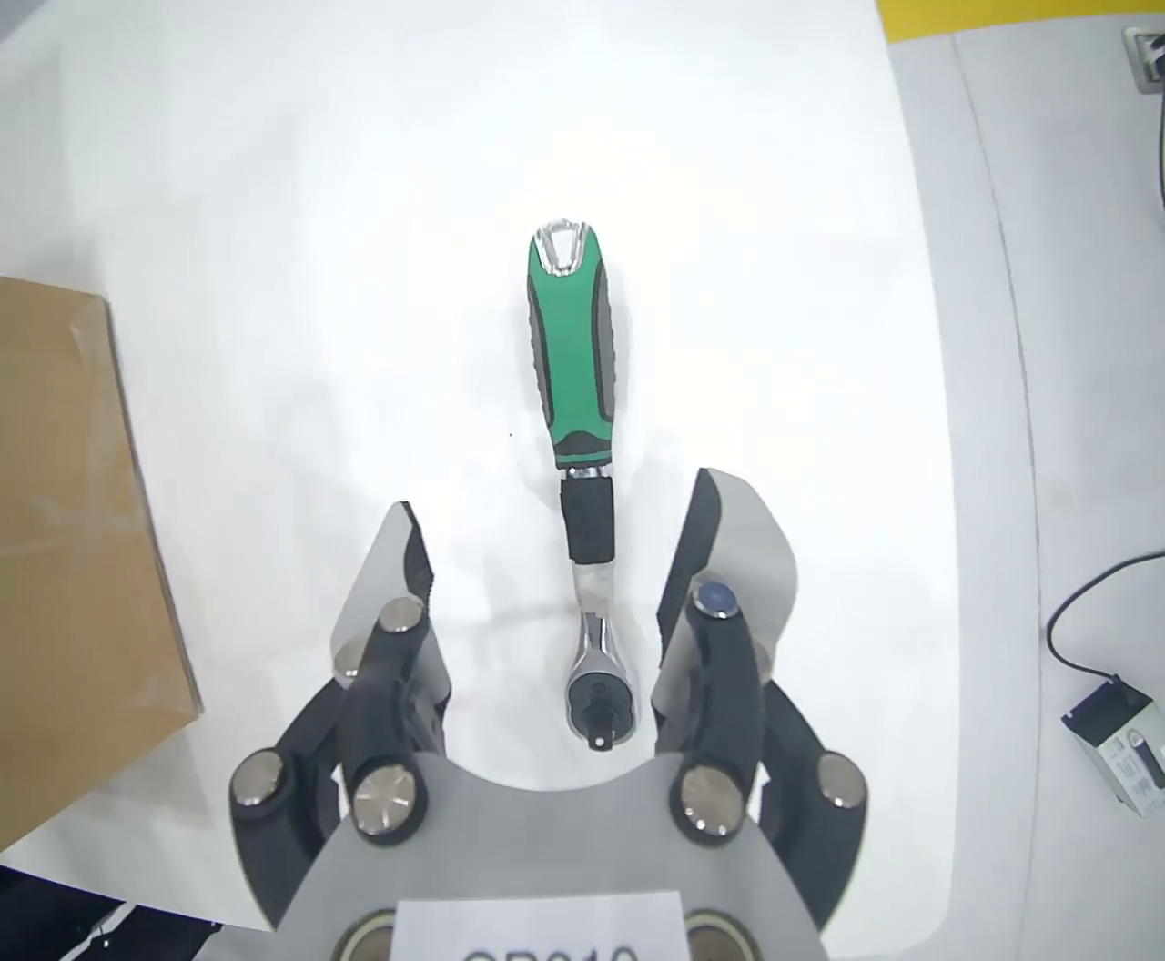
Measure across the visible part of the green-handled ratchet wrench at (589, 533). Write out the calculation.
Physical size ≈ 19.0 cm
Edges: (561, 221), (609, 749)
Apparent size = sqrt((609 - 561)^2 + (749 - 221)^2) = 530 px
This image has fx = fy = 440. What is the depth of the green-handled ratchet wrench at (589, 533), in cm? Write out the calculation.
Distance from the camera = focal length * physical size / apparent size = 440 * 19.0 / 530 = 15.8 cm
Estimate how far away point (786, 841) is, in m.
0.06
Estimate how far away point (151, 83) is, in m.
0.18
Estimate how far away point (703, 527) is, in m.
0.10
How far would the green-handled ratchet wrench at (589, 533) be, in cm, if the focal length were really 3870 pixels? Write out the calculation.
Distance from the camera = focal length * physical size / apparent size = 3870 * 19.0 / 530 = 138.7 cm
